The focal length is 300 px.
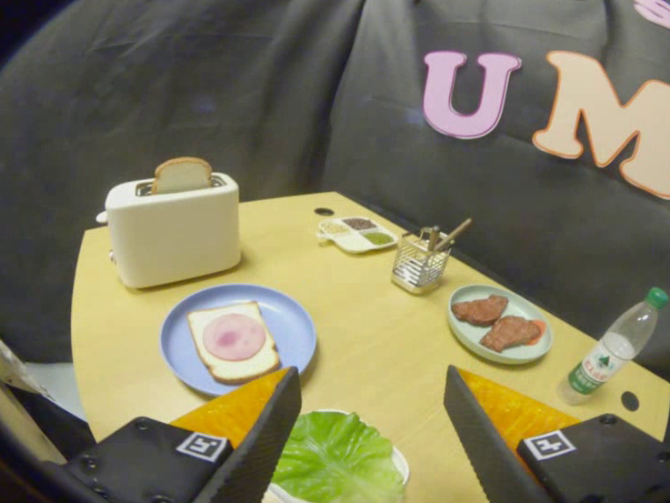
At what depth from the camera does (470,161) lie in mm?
657

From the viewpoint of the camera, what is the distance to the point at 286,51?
768 mm

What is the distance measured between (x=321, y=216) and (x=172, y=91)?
677mm

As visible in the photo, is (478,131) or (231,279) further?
(478,131)

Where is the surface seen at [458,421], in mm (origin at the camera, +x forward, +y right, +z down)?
(103, 51, 87)

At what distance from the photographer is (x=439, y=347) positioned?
41.5 cm

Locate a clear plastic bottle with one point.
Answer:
(609, 350)

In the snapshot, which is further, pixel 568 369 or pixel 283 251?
pixel 283 251

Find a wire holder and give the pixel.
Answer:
(419,265)

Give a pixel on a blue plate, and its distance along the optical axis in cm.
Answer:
(180,347), 33.3 cm

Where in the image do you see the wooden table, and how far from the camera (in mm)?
(375,347), 410 mm

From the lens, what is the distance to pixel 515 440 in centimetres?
6.3

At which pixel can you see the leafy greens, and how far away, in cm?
(339,463), 22.7 cm

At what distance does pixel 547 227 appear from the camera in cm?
54.3

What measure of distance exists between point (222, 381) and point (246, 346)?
0.06 meters

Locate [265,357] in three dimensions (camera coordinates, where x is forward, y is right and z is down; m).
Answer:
(0.335, -0.088, 0.146)

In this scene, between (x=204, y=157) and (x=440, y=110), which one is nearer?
(x=440, y=110)

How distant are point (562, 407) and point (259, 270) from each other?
0.58 metres

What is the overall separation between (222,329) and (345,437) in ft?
0.70

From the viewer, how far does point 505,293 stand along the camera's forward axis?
0.51 metres

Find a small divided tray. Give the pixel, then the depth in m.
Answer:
(357, 234), 0.698 m

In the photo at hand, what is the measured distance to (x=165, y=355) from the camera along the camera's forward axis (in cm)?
30.1

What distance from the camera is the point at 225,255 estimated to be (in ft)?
1.64
